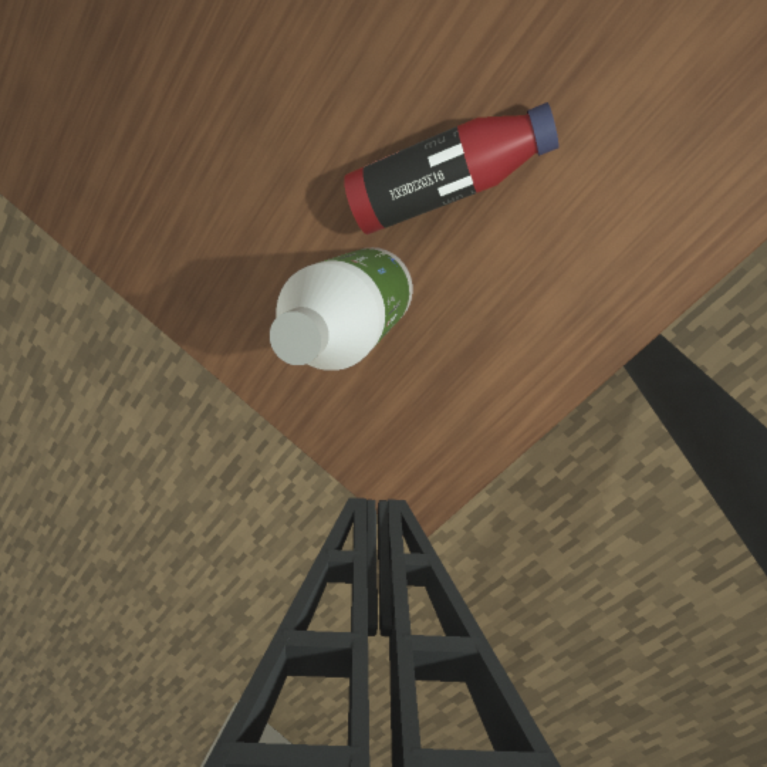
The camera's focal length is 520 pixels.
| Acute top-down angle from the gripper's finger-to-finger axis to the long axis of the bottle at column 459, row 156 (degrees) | 24 |
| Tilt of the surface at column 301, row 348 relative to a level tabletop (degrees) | 0 |
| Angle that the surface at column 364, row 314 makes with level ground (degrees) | 59 |
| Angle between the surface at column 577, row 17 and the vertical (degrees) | 90 |
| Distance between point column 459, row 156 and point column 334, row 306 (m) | 0.143 |
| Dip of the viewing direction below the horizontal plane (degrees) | 67 |
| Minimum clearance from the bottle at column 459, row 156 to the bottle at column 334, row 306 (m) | 0.011 |
